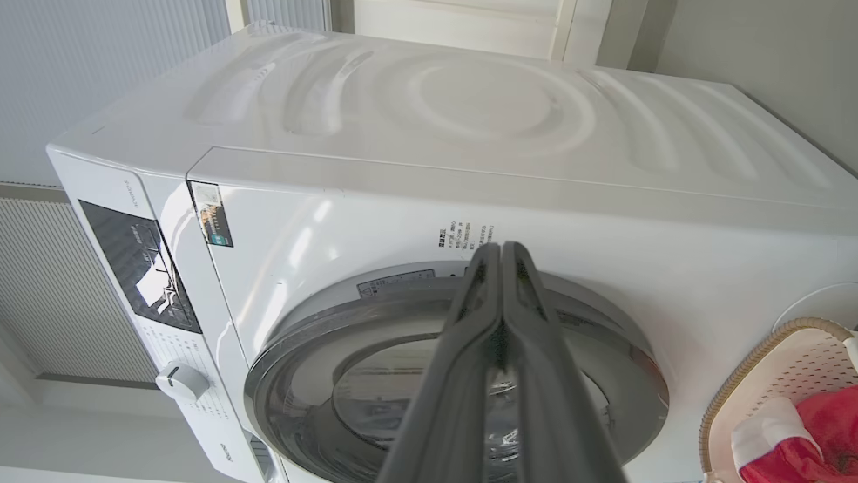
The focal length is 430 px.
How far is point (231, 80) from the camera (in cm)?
50.3
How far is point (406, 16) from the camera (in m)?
1.173
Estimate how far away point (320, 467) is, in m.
0.540
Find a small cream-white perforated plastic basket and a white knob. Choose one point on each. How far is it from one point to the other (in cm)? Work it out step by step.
Small cream-white perforated plastic basket: at (815, 357), depth: about 44.2 cm
White knob: at (180, 381), depth: about 47.9 cm
Offset across the image: about 69.6 cm
Depth offset = 47.9 - 44.2 = 3.7 cm
Distance = sqrt(offset across the image^2 + depth offset^2) = sqrt(69.6^2 + 3.7^2) = 69.7 cm
